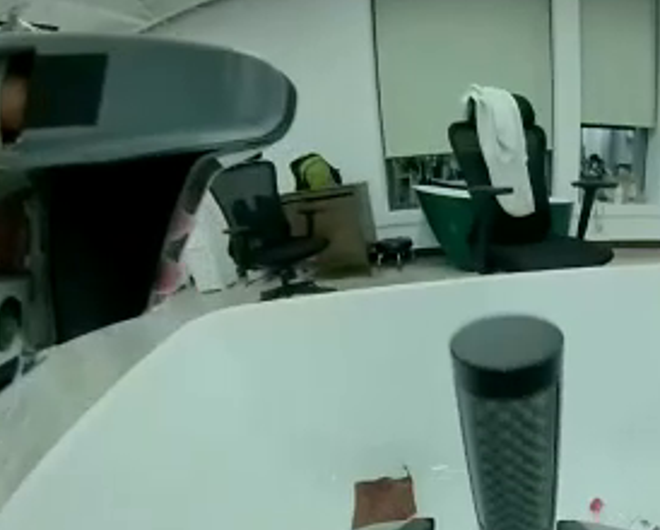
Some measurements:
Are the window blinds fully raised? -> No, they're mostly lowered.
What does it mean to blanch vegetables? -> Boil briefly, then chill in ice water.
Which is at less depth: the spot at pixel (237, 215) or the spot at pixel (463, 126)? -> the spot at pixel (463, 126)
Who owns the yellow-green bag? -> I can't tell who owns it from the photo.
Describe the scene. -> A white tabletop fills the foreground, with a dark textured cylinder and a reddish-brown square piece on it. Behind it are black office chairs, one with a white cloth draped over it, and a green tub with a white rim. Pale blinds cover most of the windows at the back.
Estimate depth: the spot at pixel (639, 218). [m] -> 2.50 m
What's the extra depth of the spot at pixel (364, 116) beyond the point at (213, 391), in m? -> 2.45 m
